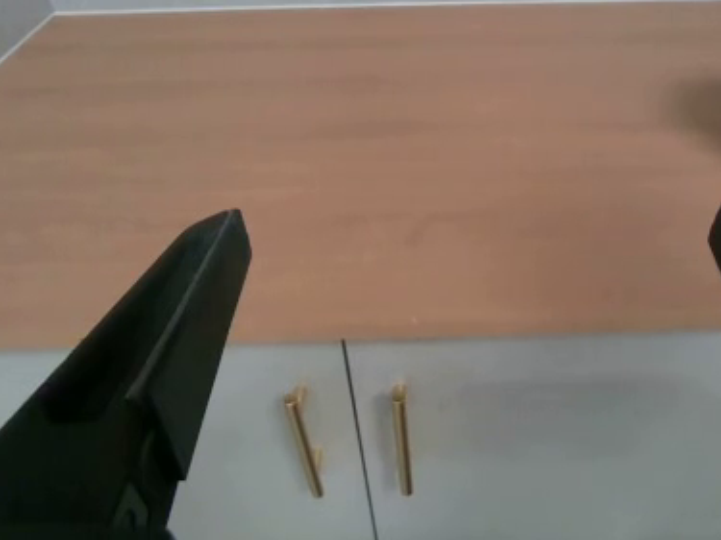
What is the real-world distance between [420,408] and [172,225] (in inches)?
9.74

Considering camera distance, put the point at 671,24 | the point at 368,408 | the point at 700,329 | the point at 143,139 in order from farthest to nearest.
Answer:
the point at 671,24, the point at 143,139, the point at 368,408, the point at 700,329

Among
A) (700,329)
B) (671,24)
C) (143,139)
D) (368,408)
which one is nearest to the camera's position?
(700,329)

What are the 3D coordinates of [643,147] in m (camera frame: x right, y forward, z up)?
(0.268, 0.563, 0.117)

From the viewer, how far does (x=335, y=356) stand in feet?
1.478

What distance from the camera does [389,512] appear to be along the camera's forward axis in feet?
2.173

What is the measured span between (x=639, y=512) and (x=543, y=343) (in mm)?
372

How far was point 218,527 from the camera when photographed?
0.696 metres

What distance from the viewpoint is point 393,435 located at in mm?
537

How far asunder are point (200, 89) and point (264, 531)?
0.488m

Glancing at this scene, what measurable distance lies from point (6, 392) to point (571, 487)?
50.3 centimetres

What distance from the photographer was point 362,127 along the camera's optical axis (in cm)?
61.9

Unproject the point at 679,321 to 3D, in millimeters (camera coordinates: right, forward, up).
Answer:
(220, 408, -36)

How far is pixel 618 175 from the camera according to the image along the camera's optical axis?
0.531 meters

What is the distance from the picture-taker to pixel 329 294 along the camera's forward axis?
448 millimetres

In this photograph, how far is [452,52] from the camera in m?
0.744

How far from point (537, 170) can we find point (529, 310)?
17.6 centimetres

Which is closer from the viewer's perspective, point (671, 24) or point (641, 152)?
point (641, 152)

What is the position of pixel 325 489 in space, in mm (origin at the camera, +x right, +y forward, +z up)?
(-32, 619, -213)

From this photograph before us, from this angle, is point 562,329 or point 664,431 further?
point 664,431

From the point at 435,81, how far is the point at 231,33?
29.6 centimetres

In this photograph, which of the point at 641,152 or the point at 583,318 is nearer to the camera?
the point at 583,318

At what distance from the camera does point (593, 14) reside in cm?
82.0
